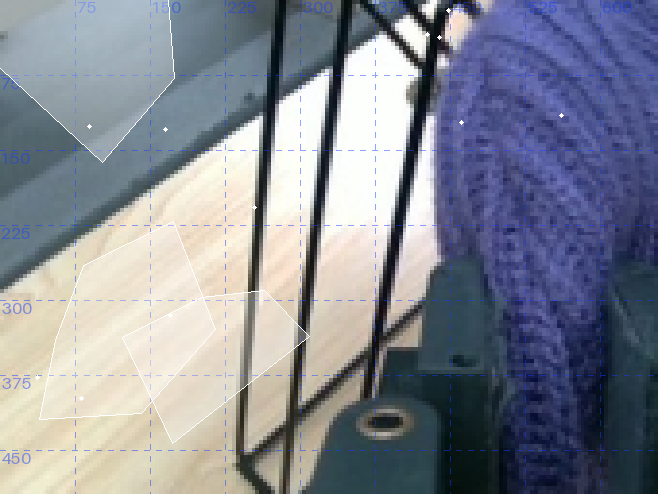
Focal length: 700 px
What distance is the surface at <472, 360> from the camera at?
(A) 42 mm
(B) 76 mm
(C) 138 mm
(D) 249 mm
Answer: (B)
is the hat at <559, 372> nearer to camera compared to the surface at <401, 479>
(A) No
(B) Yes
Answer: (A)
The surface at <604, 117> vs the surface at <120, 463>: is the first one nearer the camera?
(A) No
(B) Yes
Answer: (B)
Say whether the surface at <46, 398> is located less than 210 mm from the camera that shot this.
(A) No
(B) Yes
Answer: (A)
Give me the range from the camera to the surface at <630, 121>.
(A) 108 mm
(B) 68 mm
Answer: (A)
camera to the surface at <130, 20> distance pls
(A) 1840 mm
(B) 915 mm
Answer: (A)
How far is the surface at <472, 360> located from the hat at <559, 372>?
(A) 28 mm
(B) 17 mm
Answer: (B)
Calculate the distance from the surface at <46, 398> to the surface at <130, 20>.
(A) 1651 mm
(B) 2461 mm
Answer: (A)
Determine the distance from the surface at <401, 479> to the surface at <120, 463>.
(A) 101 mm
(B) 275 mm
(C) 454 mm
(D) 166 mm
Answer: (B)
